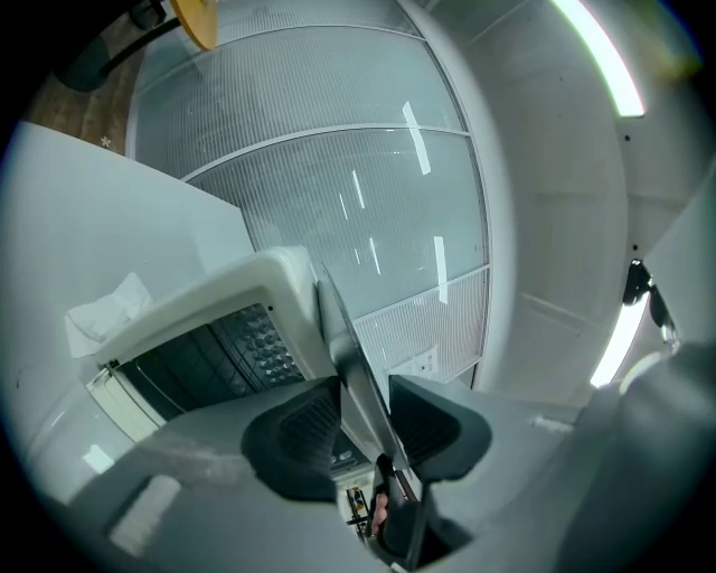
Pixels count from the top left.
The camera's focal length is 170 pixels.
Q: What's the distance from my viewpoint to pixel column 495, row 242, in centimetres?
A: 122.2 centimetres
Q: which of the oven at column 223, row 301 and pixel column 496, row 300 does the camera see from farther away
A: pixel column 496, row 300
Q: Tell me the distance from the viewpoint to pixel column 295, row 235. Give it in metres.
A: 0.804 metres
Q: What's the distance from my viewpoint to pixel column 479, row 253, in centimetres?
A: 119.0 centimetres
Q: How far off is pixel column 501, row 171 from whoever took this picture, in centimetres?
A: 106.5 centimetres
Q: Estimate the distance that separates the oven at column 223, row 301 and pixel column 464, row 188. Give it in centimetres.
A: 145.2 centimetres
